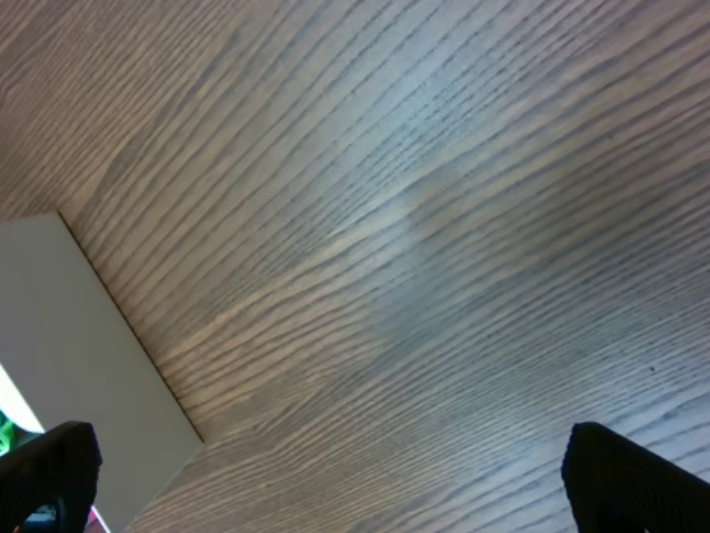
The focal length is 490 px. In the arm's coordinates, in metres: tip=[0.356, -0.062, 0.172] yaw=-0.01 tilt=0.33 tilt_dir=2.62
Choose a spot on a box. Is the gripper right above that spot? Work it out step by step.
Box: pixel (6, 270)
Where the gripper would land: (424, 249)
Gap right in the picture ≈ -0.227 m
Gap up in the picture ≈ -0.015 m
Picture right, in the arm's axes = (cos(yaw), sin(yaw)) = (cos(-0.01), sin(-0.01)) = (1.000, -0.010)
Picture up, in the arm's axes = (-sin(yaw), cos(yaw)) = (0.010, 1.000)
Move = gap right * picture right + gap up * picture up = -0.227 * (1.000, -0.010) + (-0.015) * (0.010, 1.000) = (-0.227, -0.013) m
Target = tip + move = (0.356, -0.062) + (-0.227, -0.013) = (0.129, -0.075) m
Length of the move = sqrt((-0.227)^2 + (-0.013)^2) = 0.227 m
Lined up (within 0.02 m)? 0.227 >= 0.02, so no
